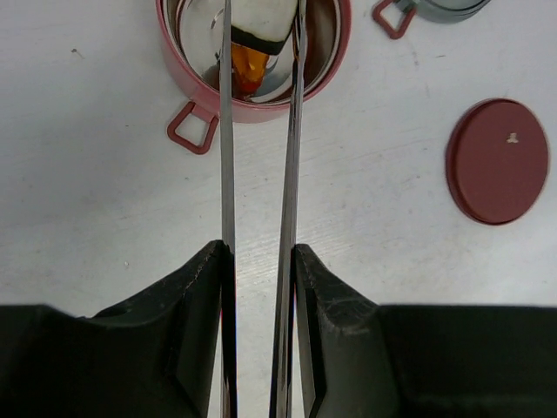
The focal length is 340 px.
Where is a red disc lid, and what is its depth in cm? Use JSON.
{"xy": [498, 152], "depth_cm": 37.6}
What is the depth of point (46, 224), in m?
0.28
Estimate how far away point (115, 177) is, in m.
0.29
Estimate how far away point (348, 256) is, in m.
0.35
